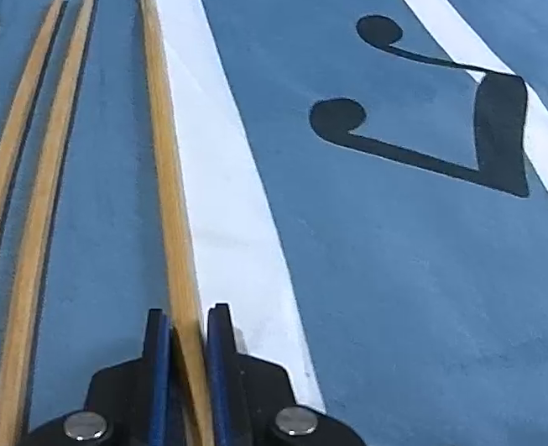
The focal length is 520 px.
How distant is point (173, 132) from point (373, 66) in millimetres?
89

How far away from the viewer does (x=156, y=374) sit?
0.302 feet

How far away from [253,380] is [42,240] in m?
0.080

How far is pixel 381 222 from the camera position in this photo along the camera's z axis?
156 mm

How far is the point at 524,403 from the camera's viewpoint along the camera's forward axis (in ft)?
0.407

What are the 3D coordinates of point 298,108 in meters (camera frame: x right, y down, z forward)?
(0.009, -0.041, 0.183)

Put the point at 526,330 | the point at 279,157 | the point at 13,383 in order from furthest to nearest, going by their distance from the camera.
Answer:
the point at 279,157 → the point at 526,330 → the point at 13,383

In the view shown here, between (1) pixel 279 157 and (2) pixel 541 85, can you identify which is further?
(2) pixel 541 85

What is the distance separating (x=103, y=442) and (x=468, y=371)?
9.8cm

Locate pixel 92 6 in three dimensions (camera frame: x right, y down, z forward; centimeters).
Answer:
(-8.3, -10.3, 21.8)

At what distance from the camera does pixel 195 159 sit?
0.165 m

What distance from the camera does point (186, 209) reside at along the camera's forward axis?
153 mm

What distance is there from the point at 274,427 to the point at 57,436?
0.034m

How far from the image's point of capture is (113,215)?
5.88 inches

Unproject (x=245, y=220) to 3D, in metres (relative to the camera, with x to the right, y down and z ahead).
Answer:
(-0.008, -0.001, 0.152)

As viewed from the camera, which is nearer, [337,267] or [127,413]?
[127,413]

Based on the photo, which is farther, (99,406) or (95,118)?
(95,118)

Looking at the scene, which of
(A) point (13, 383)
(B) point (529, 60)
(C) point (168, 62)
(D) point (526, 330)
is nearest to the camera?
(A) point (13, 383)

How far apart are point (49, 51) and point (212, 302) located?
0.135 m

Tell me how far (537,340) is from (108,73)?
0.178 metres

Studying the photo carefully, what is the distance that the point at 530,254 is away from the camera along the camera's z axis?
15.3cm

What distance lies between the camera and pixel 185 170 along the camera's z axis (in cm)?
16.1

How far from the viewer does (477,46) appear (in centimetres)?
22.1
